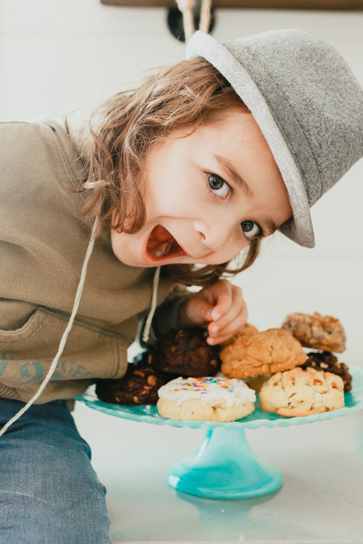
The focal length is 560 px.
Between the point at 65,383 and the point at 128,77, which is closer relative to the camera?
the point at 65,383

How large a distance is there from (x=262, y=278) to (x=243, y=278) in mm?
44

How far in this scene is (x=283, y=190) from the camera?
674mm

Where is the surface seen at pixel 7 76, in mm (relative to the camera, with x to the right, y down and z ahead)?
(-382, -430, 1229)

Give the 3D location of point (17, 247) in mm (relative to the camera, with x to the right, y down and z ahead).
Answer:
(-218, -32, 747)

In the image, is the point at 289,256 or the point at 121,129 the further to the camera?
the point at 289,256

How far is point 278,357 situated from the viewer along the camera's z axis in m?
0.74

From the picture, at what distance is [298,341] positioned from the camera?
788 mm

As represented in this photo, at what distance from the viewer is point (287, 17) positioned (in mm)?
1230

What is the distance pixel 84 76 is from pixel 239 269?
609 mm

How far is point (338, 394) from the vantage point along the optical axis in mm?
688

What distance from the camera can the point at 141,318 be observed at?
94 cm

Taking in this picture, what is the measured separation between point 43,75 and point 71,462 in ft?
2.89

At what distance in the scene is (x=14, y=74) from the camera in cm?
123

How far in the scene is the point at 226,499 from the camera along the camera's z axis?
724 mm

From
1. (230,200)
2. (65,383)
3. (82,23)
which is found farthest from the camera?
(82,23)

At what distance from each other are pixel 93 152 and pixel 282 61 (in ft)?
0.88

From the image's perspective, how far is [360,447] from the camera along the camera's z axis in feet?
3.07

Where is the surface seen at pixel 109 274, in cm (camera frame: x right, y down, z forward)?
(-10, 0, 82)

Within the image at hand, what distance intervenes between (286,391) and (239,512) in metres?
0.16

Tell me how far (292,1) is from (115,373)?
0.87 meters

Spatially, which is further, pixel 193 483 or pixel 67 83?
pixel 67 83

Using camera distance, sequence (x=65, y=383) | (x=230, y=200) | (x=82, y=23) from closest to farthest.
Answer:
(x=230, y=200) → (x=65, y=383) → (x=82, y=23)
